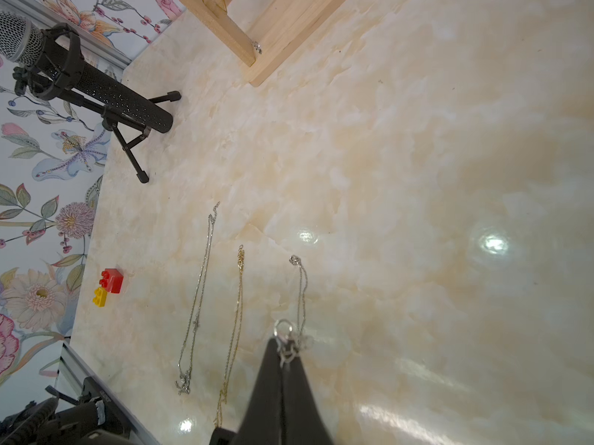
| the surface at column 555, row 271 vs the surface at column 299, row 216 farther | The surface at column 299, row 216 |
| 3D distance between the surface at column 57, row 363 and the surface at column 321, row 361 | 77.1 cm |
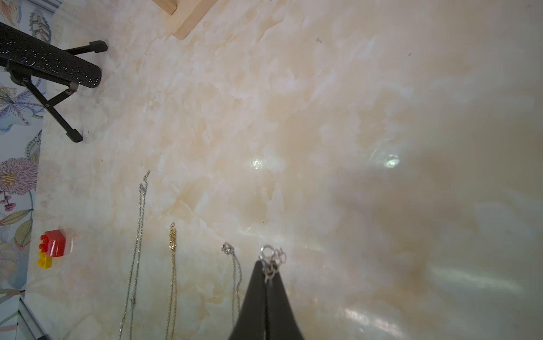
| the surface at column 291, row 159 vs the surface at column 67, row 142 farther | The surface at column 67, row 142 |
| 3D distance between the surface at column 128, row 102 and the surface at column 353, row 310 | 34.5 cm |
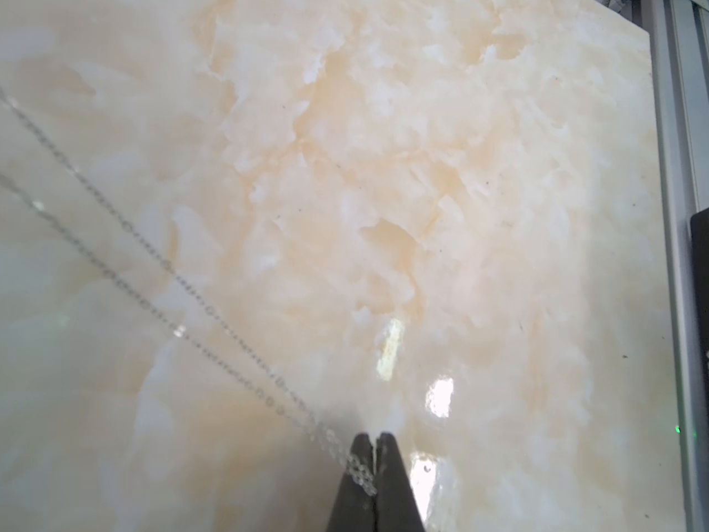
| the surface at column 272, row 217 vs the surface at column 449, row 83 farther | The surface at column 449, row 83 |
| 3D distance between the surface at column 449, row 83 and the surface at column 434, row 432 | 13.9 cm |
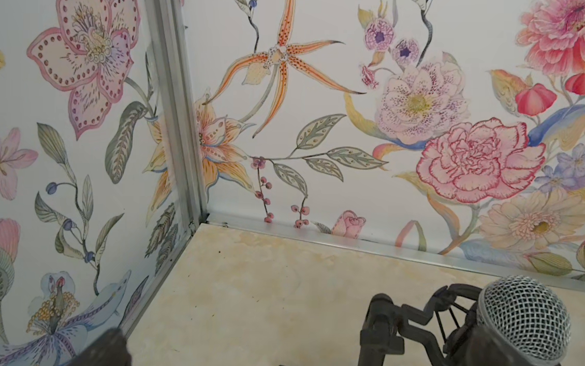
| the surface at column 225, row 194 vs the surface at column 534, row 103 farther | The surface at column 225, row 194 |
| 3D distance between the surface at column 9, row 246 and the surface at column 84, row 139 | 12.1 cm |
